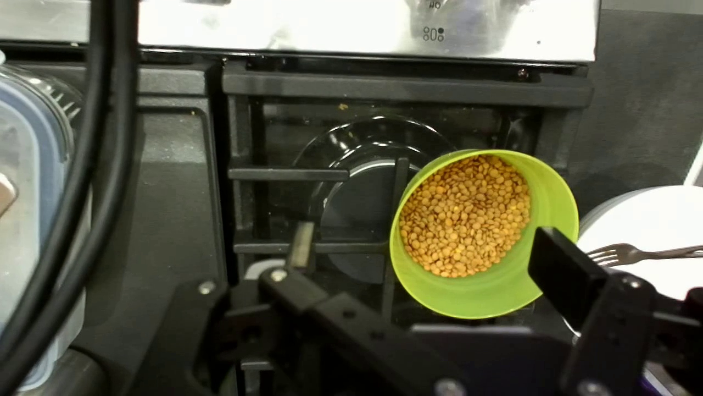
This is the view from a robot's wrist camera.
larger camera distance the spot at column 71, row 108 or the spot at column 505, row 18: The spot at column 505, row 18.
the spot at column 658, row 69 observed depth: 37.7cm.
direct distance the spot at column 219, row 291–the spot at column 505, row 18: 26.7cm.
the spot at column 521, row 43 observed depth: 28.2cm.
